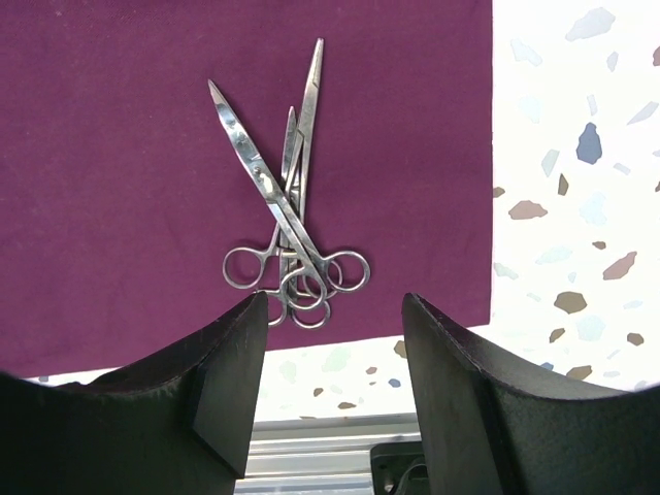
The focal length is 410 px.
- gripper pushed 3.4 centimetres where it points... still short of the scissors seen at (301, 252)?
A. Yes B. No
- A.
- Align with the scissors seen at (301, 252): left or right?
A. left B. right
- A.
